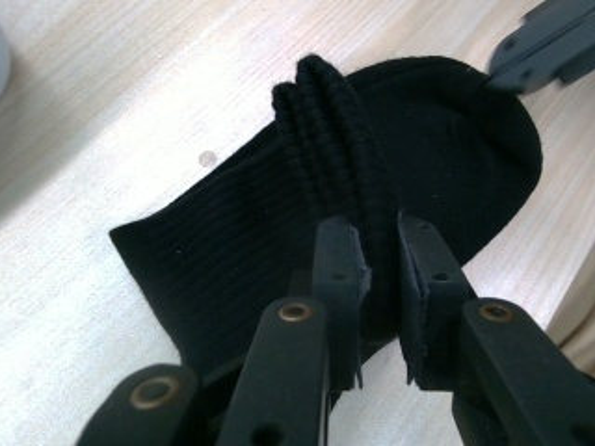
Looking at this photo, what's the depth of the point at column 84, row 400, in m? 0.13 meters
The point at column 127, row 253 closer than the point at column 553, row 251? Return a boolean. True
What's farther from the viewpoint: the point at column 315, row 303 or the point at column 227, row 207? The point at column 227, row 207
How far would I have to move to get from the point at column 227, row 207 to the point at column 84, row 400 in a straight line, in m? 0.08 meters
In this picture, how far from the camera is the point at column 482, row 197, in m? 0.15 meters
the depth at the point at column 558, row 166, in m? 0.18 meters
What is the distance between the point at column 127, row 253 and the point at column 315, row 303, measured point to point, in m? 0.08 meters
